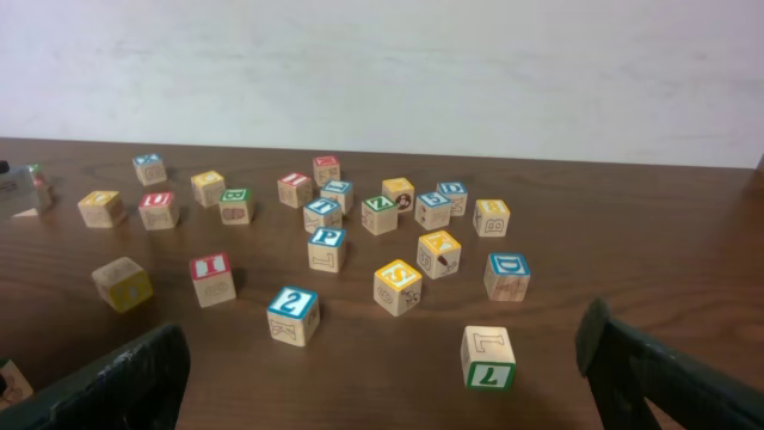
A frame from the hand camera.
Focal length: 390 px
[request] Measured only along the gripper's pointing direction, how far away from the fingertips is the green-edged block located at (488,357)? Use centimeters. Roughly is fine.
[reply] 12 cm
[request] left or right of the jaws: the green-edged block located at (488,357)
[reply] Right
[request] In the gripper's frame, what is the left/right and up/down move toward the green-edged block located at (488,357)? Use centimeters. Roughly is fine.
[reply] Right: 7 cm, down: 12 cm
